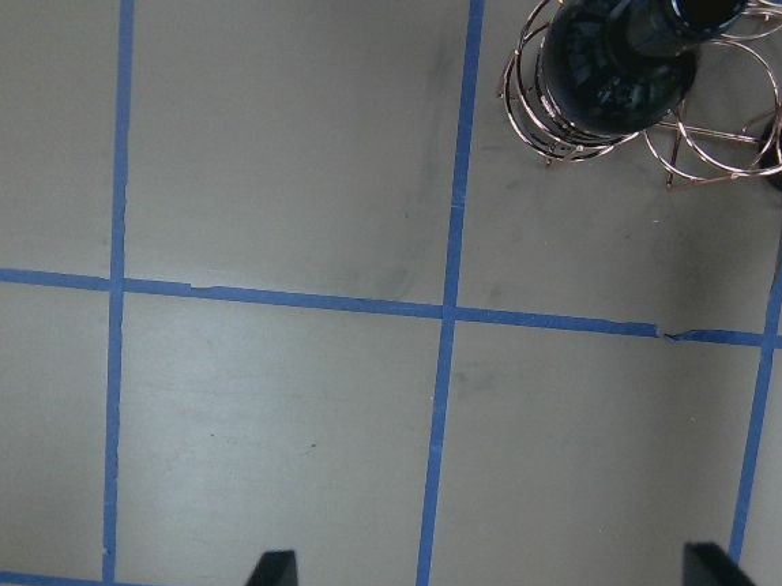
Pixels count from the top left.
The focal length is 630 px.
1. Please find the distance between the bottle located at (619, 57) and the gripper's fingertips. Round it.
The bottle located at (619, 57) is 21cm away.
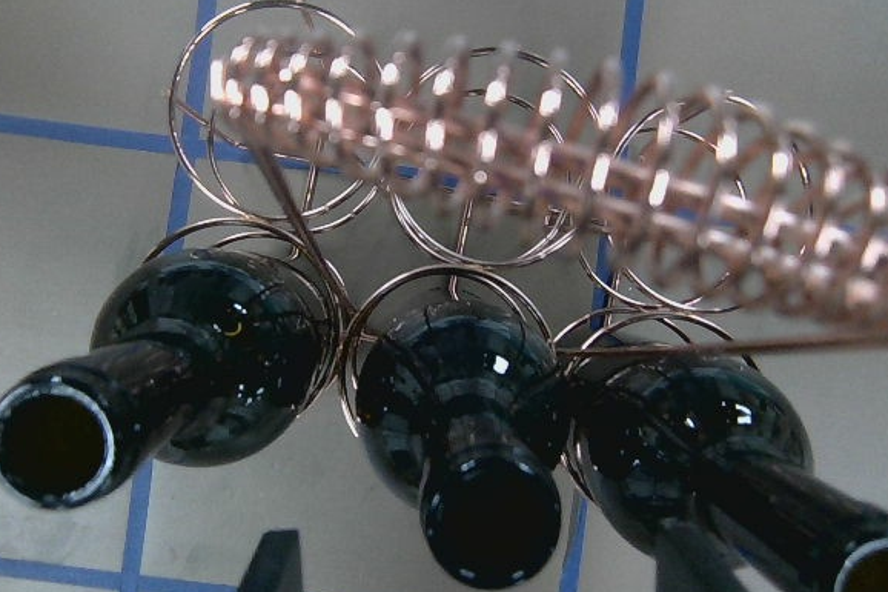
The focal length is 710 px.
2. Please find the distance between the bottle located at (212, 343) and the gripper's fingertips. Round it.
The bottle located at (212, 343) is 9cm away.
